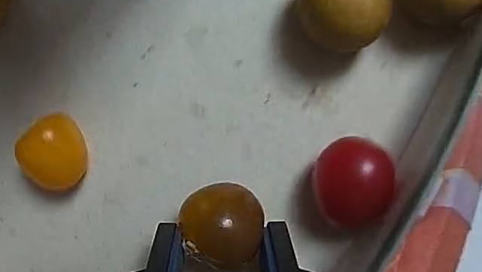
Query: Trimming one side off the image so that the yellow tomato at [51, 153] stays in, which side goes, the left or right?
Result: right
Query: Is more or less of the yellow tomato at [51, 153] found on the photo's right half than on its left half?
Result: less
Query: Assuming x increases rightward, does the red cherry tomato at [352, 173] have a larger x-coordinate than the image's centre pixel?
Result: yes
